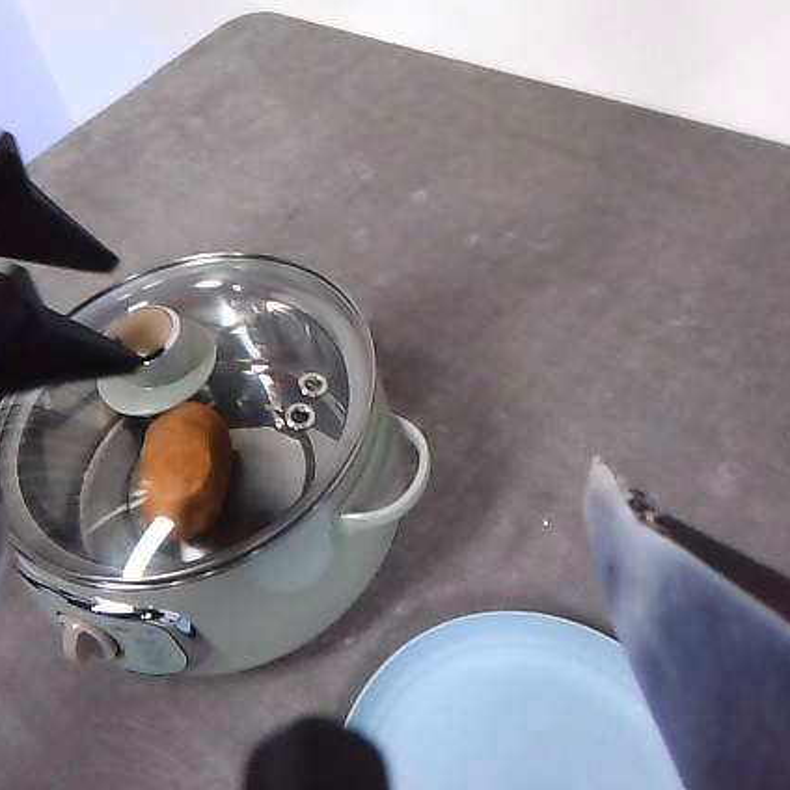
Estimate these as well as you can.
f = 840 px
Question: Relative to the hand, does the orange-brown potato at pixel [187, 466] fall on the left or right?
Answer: Left

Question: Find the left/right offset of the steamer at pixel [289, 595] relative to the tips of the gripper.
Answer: Left: 7mm

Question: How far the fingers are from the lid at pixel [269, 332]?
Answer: 434mm

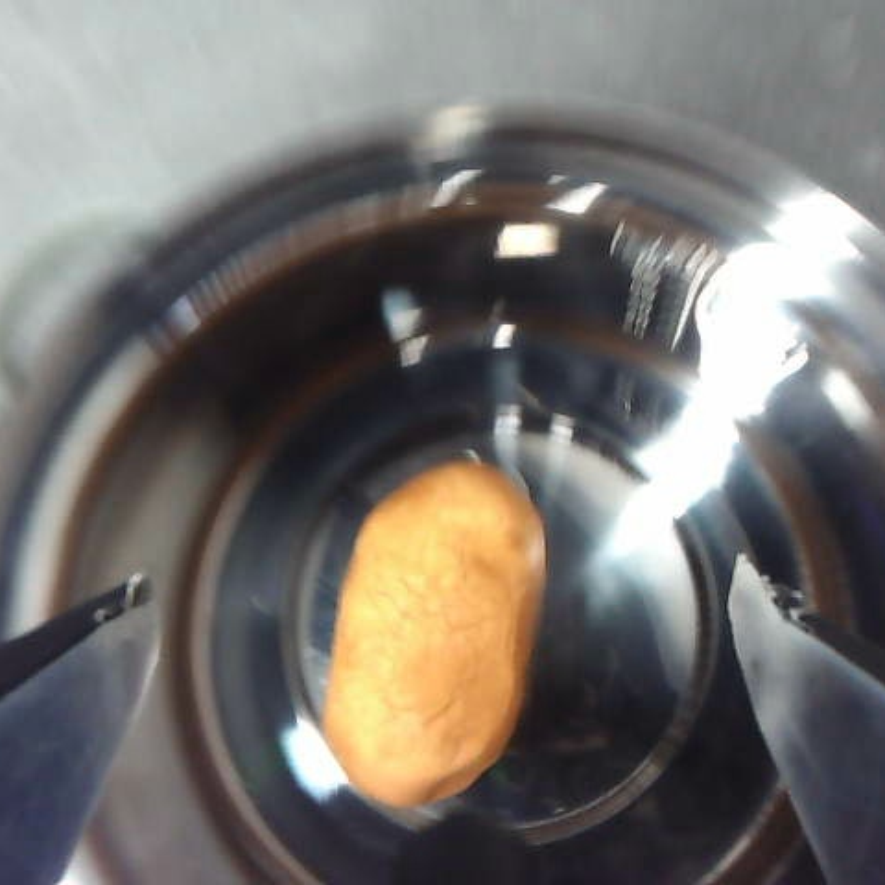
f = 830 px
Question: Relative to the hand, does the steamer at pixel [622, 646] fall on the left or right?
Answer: Right

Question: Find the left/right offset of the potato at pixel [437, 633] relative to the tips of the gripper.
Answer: Left: 3mm

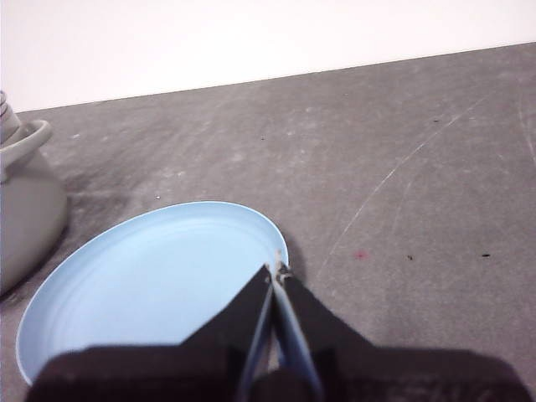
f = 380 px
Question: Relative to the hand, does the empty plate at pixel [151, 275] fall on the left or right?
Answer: Left

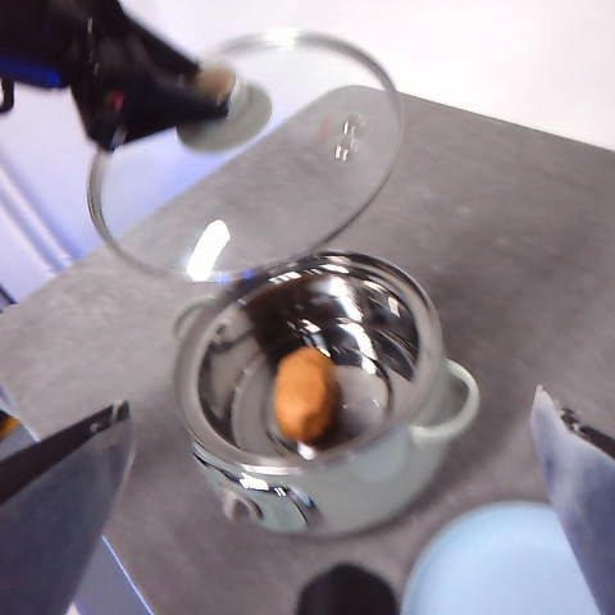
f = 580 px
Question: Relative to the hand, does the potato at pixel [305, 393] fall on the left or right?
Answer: Left

